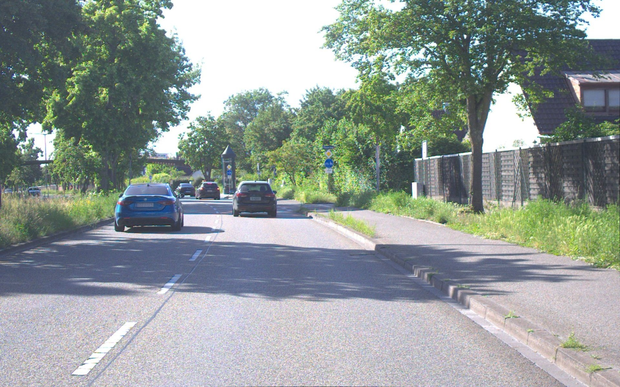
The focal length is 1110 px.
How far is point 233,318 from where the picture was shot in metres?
12.1

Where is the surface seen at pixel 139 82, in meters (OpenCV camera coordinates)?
(-8.79, -5.56, 57.76)

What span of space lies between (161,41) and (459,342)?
165ft

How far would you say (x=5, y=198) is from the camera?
106ft

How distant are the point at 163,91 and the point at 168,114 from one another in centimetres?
210

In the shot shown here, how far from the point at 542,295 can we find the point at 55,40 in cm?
1640

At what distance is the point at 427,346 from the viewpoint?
10.1m

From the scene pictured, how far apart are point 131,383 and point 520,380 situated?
9.61 ft

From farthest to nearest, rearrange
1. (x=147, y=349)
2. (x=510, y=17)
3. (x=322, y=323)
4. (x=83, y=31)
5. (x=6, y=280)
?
(x=510, y=17) → (x=83, y=31) → (x=6, y=280) → (x=322, y=323) → (x=147, y=349)

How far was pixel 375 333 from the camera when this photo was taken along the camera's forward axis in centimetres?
1104

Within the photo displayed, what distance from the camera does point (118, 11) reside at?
56.6 metres

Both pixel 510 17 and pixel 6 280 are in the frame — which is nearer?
pixel 6 280

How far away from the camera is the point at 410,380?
854cm

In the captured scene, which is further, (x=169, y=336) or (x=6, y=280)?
(x=6, y=280)

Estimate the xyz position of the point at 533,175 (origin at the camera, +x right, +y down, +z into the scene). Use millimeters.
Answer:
(7369, -446, 36078)

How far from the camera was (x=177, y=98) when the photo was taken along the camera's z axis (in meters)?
65.1

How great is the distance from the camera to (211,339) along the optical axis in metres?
10.6

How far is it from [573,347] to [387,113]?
134ft

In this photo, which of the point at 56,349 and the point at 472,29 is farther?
the point at 472,29

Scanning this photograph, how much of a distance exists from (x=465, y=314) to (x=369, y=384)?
14.7ft

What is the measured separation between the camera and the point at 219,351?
391 inches

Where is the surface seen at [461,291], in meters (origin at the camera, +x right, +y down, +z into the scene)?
(1.95, 1.28, 14.05)

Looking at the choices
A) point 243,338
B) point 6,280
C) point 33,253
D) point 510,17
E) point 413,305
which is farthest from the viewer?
point 510,17
